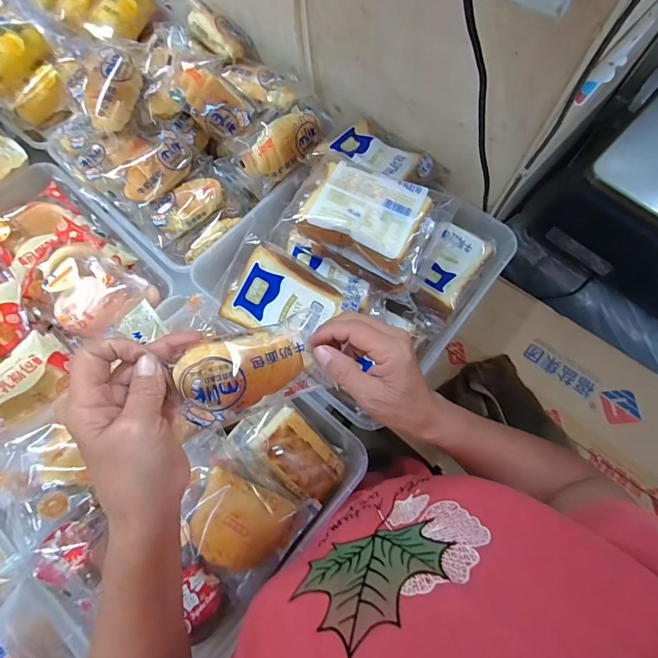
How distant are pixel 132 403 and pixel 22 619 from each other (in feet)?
0.810

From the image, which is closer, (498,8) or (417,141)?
(498,8)

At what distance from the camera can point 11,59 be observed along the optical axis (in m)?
0.459

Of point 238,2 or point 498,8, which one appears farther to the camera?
point 238,2

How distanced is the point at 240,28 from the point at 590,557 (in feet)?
2.023

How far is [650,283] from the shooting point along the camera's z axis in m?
0.425

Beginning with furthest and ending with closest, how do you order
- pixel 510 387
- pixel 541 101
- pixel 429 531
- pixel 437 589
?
pixel 510 387 > pixel 541 101 > pixel 429 531 > pixel 437 589

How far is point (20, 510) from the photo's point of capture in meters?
0.345

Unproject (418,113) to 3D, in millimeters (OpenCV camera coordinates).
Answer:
(97, -233, 415)

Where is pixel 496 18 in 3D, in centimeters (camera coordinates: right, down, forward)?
(12.8, -23.6, 28.9)

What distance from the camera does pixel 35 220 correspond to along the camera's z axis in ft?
1.609

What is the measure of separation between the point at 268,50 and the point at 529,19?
13.21 inches

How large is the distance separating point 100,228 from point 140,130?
13.4cm

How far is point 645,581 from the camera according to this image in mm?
191

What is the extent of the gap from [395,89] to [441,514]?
1.348ft

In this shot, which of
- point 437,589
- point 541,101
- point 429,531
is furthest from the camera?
point 541,101

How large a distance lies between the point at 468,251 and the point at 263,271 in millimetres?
236

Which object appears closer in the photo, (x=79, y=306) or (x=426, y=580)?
(x=426, y=580)

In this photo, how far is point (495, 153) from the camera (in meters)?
0.381

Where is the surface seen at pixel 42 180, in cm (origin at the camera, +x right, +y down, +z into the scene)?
(-36.0, -18.7, 50.0)

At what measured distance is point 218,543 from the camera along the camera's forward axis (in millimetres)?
352

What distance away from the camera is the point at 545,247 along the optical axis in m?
0.528

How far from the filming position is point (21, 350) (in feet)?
1.397
